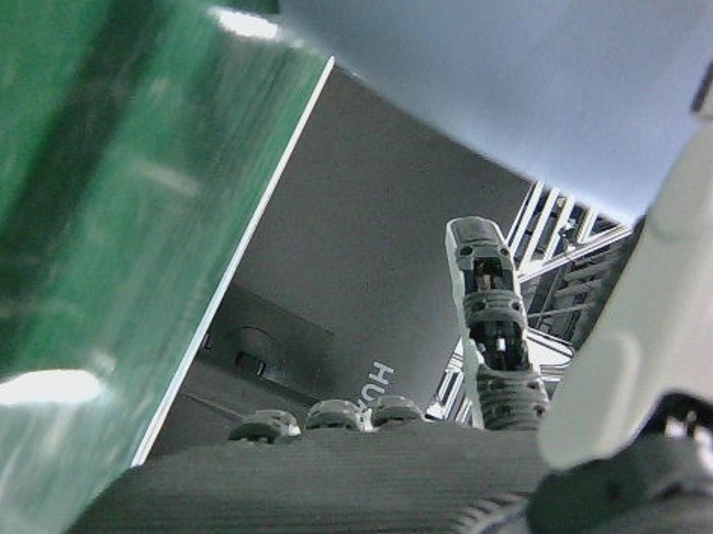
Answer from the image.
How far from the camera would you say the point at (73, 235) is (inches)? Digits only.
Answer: 3.6
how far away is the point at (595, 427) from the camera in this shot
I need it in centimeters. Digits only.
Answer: 7.0
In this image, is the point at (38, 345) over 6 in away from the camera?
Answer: no
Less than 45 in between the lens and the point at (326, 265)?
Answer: yes
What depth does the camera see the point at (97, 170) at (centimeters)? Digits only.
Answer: 8.9
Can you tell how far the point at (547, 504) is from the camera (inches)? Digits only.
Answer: 2.8
